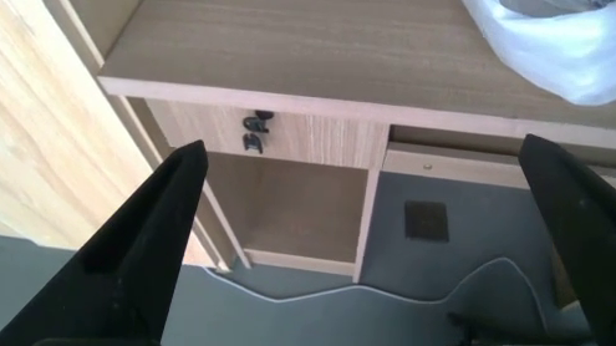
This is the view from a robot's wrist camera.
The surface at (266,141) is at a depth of 20.0 inches.
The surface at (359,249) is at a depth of 31.8 inches.
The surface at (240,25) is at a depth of 18.5 inches.
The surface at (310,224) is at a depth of 37.7 inches.
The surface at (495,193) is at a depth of 44.7 inches.
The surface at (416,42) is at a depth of 17.7 inches.
